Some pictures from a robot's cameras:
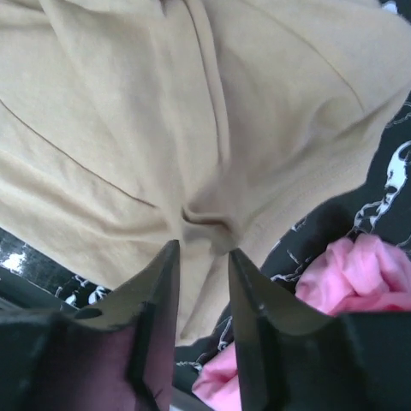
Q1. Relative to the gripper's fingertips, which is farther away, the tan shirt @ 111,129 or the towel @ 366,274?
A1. The towel

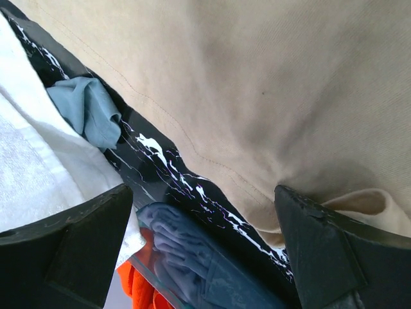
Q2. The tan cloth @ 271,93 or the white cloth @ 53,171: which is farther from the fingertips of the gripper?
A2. The white cloth

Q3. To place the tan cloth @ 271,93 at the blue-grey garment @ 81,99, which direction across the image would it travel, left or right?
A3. Left

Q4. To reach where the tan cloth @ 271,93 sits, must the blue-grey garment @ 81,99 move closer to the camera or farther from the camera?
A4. Closer

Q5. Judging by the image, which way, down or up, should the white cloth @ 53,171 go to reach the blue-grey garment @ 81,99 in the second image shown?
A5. Up

